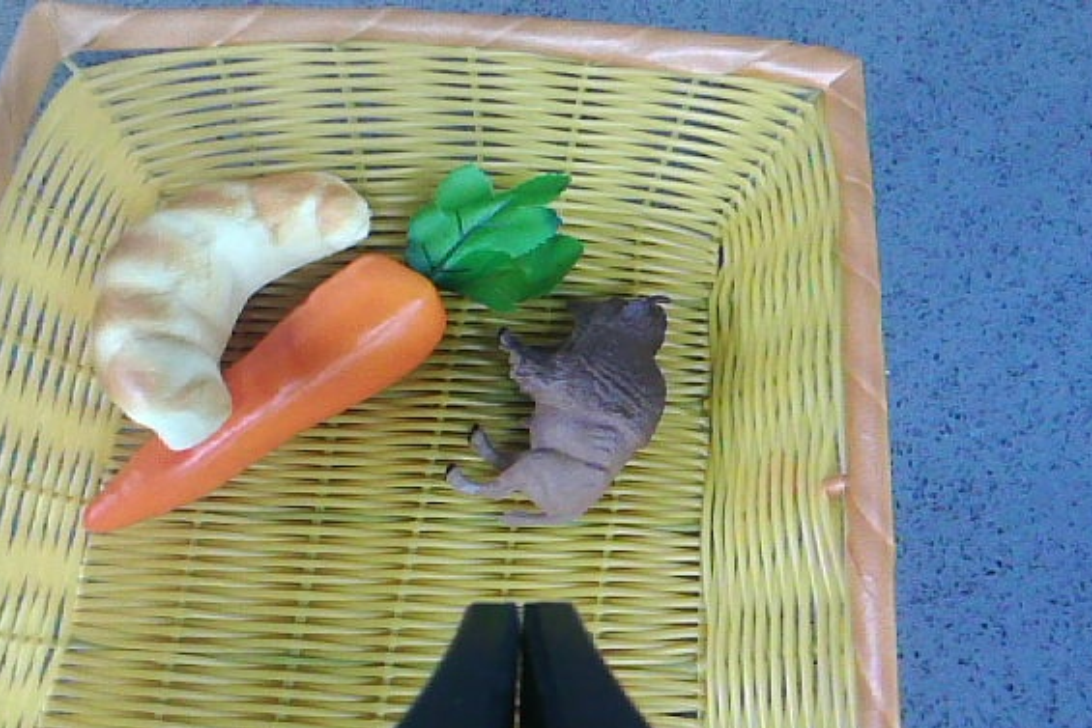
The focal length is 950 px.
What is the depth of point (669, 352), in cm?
35.5
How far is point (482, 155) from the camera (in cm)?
35.4
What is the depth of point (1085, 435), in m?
0.355
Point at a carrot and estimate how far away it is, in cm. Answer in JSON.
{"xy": [373, 319], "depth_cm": 31.8}
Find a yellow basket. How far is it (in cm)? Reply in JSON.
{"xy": [136, 703], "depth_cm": 31.8}
